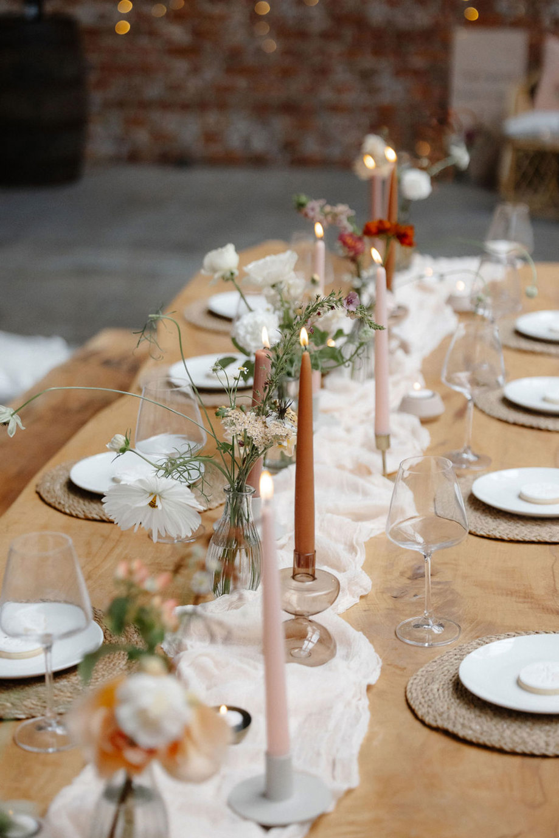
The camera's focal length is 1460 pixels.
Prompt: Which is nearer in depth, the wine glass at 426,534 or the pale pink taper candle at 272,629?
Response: the pale pink taper candle

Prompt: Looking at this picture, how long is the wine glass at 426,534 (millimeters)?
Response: 230 millimeters

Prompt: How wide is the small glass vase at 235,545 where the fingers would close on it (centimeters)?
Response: 6.4 centimeters

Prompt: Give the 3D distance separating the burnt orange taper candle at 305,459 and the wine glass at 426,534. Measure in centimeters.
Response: 21.4 centimeters

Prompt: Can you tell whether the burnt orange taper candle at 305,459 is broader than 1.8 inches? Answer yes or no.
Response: no

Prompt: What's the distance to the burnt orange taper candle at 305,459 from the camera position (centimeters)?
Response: 166.2 centimeters

